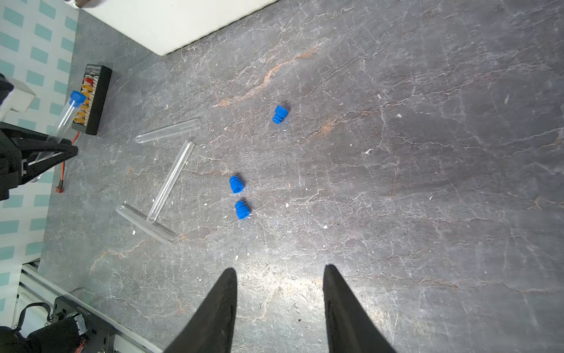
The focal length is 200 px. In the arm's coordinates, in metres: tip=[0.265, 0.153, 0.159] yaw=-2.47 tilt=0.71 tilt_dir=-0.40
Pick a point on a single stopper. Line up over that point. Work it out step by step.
Single stopper: at (280, 114)
Spot straight below the gripper: (327, 236)
Gap right in the picture: about -0.055 m
Gap up in the picture: about 0.143 m
Picture right, in the arm's axes = (cos(yaw), sin(yaw)) = (cos(-2.47), sin(-2.47)) = (-0.783, -0.622)
Picture up, in the arm's axes = (-sin(yaw), cos(yaw)) = (0.622, -0.783)
Move = gap right * picture right + gap up * picture up = -0.055 * (-0.783, -0.622) + 0.143 * (0.622, -0.783) = (0.132, -0.078) m
Target = tip + move = (0.265, 0.153) + (0.132, -0.078) = (0.397, 0.075) m
Distance to move = sqrt(0.132^2 + (-0.078)^2) = 0.153 m
Lined up already (within 0.02 m)? 0.153 >= 0.02, so no
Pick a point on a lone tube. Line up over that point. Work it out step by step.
Lone tube: at (167, 131)
Spot straight below the gripper: (327, 236)
Gap right in the picture: about -0.268 m
Gap up in the picture: about 0.149 m
Picture right, in the arm's axes = (cos(yaw), sin(yaw)) = (cos(-2.47), sin(-2.47)) = (-0.783, -0.622)
Picture up, in the arm's axes = (-sin(yaw), cos(yaw)) = (0.622, -0.783)
Move = gap right * picture right + gap up * picture up = -0.268 * (-0.783, -0.622) + 0.149 * (0.622, -0.783) = (0.303, 0.050) m
Target = tip + move = (0.265, 0.153) + (0.303, 0.050) = (0.568, 0.203) m
Distance to move = sqrt(0.303^2 + 0.050^2) = 0.307 m
Lined up already (within 0.02 m)? 0.307 >= 0.02, so no
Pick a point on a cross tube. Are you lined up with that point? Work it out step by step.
Cross tube: at (143, 221)
Spot straight below the gripper: (327, 236)
Gap right in the picture: about -0.315 m
Gap up in the picture: about 0.002 m
Picture right, in the arm's axes = (cos(yaw), sin(yaw)) = (cos(-2.47), sin(-2.47)) = (-0.783, -0.622)
Picture up, in the arm's axes = (-sin(yaw), cos(yaw)) = (0.622, -0.783)
Move = gap right * picture right + gap up * picture up = -0.315 * (-0.783, -0.622) + 0.002 * (0.622, -0.783) = (0.248, 0.194) m
Target = tip + move = (0.265, 0.153) + (0.248, 0.194) = (0.513, 0.347) m
Distance to move = sqrt(0.248^2 + 0.194^2) = 0.315 m
Lined up (within 0.02 m)? 0.315 >= 0.02, so no
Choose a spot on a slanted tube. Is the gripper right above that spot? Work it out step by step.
Slanted tube: at (171, 183)
Spot straight below the gripper: (327, 236)
Gap right in the picture: about -0.259 m
Gap up in the picture: about 0.064 m
Picture right, in the arm's axes = (cos(yaw), sin(yaw)) = (cos(-2.47), sin(-2.47)) = (-0.783, -0.622)
Picture up, in the arm's axes = (-sin(yaw), cos(yaw)) = (0.622, -0.783)
Move = gap right * picture right + gap up * picture up = -0.259 * (-0.783, -0.622) + 0.064 * (0.622, -0.783) = (0.243, 0.111) m
Target = tip + move = (0.265, 0.153) + (0.243, 0.111) = (0.508, 0.264) m
Distance to move = sqrt(0.243^2 + 0.111^2) = 0.267 m
Lined up (within 0.02 m)? 0.267 >= 0.02, so no
